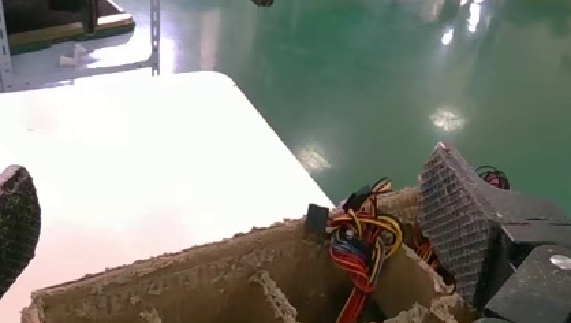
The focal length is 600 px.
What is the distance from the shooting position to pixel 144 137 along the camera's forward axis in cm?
104.5

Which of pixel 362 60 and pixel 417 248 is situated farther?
pixel 362 60

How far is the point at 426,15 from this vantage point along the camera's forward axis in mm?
3462

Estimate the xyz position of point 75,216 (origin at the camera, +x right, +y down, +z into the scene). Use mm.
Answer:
(-314, 84, 864)

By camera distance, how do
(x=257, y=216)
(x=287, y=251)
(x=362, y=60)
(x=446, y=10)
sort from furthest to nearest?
(x=446, y=10)
(x=362, y=60)
(x=257, y=216)
(x=287, y=251)

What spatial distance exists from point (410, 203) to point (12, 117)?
0.779 meters

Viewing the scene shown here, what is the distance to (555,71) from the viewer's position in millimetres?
3070

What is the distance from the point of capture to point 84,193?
90.6 cm

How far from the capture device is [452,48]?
314.6 centimetres

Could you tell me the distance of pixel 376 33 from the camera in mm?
3182

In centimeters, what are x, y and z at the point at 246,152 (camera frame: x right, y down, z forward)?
(-7.1, -1.6, 105.0)

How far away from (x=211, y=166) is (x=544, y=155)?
1.832 m

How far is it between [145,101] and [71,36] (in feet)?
2.644

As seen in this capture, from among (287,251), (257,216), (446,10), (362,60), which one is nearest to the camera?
(287,251)

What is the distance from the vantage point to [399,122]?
2519 mm

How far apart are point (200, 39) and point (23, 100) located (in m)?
1.875

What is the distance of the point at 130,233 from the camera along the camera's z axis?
2.813ft

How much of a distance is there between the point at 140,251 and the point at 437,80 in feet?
7.426

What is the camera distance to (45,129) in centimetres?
102.3

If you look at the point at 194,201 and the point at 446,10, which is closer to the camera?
the point at 194,201

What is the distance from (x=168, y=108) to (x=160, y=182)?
0.729 feet

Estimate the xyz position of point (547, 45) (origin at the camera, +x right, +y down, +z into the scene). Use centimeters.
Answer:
(133.7, -60.8, 331.8)
